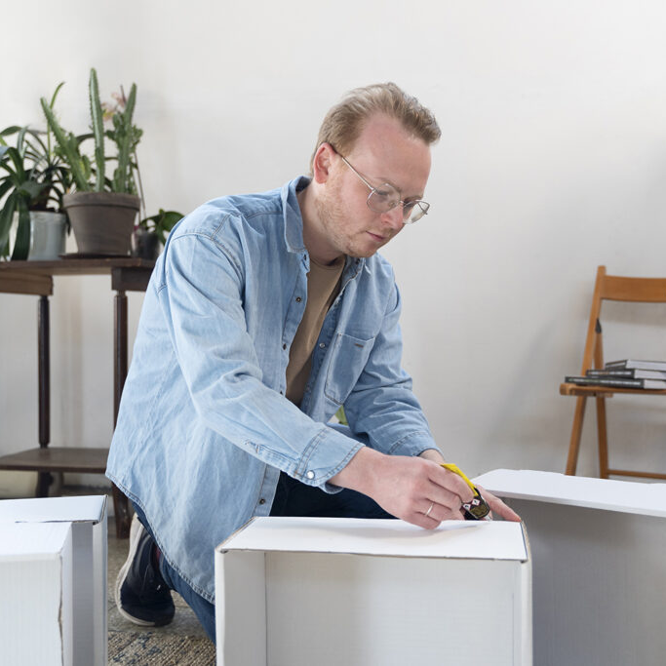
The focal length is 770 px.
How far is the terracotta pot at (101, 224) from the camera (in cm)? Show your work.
Edge pixels: (63, 206), (140, 206)
Physical span ≈ 19.9 cm
Span in pixels = 140 − 63 = 77 px
Depth = focal length × physical span ÷ span in pixels = 770 × 19.9 ÷ 77 = 199.0 cm
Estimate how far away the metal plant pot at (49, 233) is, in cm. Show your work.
Edge pixels: (47, 211), (47, 260)
Physical span ≈ 13.6 cm
Span in pixels = 260 − 211 = 49 px
Depth = focal length × physical span ÷ span in pixels = 770 × 13.6 ÷ 49 = 213.7 cm
